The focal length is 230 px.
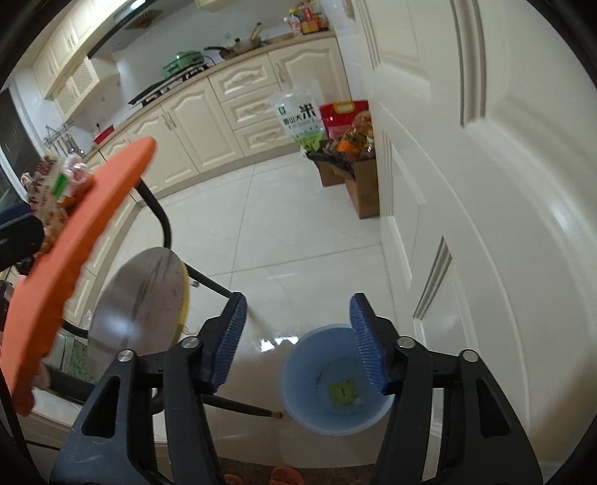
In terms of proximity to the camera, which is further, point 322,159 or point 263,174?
point 263,174

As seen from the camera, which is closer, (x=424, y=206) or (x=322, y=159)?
(x=424, y=206)

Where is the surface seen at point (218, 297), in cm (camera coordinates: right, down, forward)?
(-31.3, 23.0, 85.5)

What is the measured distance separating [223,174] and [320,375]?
1.405 metres

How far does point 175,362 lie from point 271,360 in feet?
2.219

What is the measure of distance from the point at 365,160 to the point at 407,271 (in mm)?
412

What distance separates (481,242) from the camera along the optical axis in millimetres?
134

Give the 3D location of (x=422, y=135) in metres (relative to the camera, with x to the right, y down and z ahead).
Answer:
(0.141, -0.117, 0.212)

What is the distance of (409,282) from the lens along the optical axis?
43.5cm

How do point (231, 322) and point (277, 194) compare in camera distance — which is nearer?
point (231, 322)

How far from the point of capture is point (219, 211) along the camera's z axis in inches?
48.73

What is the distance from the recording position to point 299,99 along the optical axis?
1070 mm

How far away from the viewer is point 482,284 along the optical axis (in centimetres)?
13.5

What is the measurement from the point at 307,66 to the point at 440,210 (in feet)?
3.880

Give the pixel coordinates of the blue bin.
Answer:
[299,384]

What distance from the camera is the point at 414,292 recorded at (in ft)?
1.278

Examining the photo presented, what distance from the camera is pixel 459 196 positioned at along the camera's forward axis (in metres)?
0.159

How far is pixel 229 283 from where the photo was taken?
897mm
